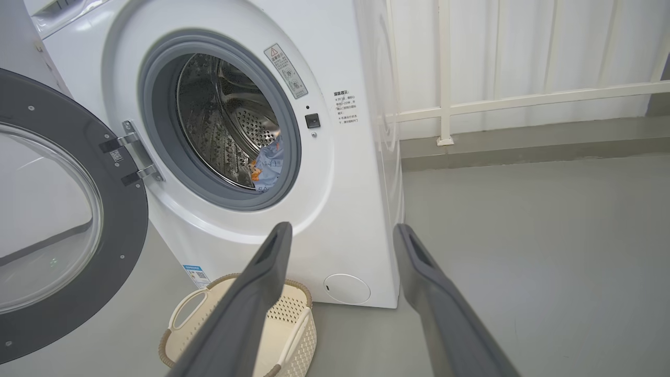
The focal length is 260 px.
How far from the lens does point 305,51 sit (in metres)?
0.344

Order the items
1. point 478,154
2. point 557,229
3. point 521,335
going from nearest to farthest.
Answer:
1. point 521,335
2. point 557,229
3. point 478,154

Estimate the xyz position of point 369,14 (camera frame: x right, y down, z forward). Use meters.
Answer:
(0.051, -0.252, 0.375)

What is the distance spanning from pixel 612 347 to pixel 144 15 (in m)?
0.941

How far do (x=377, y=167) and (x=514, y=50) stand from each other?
0.917 metres

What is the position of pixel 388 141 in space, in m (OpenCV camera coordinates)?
(0.110, -0.089, 0.520)

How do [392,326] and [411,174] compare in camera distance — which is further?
[411,174]

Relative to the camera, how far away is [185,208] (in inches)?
23.39

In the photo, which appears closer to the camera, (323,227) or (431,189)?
(323,227)

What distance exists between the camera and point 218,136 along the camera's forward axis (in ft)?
2.301

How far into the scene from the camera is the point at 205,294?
58.8cm

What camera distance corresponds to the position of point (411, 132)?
3.612 ft

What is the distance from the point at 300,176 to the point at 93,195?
1.213ft

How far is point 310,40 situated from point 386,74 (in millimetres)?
237

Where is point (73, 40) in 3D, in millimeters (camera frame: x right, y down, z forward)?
(-451, -251, 420)

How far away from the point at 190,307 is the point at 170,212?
0.221 m

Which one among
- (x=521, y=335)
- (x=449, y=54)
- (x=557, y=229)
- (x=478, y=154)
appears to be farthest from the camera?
(x=478, y=154)

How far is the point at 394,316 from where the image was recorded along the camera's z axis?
1.860 ft

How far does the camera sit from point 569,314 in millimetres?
481

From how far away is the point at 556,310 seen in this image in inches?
19.51

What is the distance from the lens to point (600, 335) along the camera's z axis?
1.424 ft

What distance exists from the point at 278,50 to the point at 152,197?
45.5 cm

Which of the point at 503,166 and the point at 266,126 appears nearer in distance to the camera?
the point at 266,126
